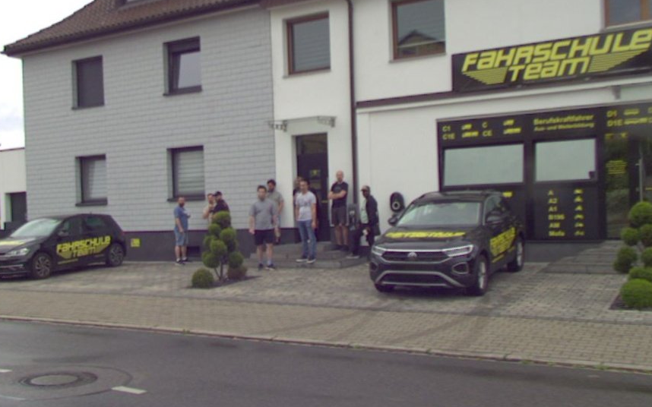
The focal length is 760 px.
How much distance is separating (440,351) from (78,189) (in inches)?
625

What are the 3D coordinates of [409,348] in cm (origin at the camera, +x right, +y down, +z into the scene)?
(95, 163, 894)

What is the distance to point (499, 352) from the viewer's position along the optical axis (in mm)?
8690

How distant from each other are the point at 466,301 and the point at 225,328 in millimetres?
3799

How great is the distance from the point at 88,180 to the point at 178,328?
12.8 meters

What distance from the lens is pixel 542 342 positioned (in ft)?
29.6

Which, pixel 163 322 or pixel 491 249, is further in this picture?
pixel 491 249

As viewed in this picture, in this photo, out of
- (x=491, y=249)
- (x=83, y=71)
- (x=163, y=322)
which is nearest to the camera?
(x=163, y=322)

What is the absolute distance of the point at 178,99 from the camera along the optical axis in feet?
66.2

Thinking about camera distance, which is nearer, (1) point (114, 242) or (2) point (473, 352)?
(2) point (473, 352)

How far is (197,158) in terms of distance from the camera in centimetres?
2029

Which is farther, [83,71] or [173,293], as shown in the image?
[83,71]

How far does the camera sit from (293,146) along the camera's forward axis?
18876 millimetres

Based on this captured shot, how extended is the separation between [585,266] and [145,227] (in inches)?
458

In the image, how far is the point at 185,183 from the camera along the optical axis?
20500 mm

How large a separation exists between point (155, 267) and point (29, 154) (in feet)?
22.6

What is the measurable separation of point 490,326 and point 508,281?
3853mm

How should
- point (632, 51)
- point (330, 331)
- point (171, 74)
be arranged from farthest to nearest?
1. point (171, 74)
2. point (632, 51)
3. point (330, 331)

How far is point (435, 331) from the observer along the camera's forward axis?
9840 millimetres

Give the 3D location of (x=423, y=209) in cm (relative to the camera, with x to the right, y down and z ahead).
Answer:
(175, 12, 1438)

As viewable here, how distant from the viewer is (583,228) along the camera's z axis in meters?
15.9

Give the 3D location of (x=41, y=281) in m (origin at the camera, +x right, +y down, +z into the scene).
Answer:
(-6.55, 1.75, 16.73)

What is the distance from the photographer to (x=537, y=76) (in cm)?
1621
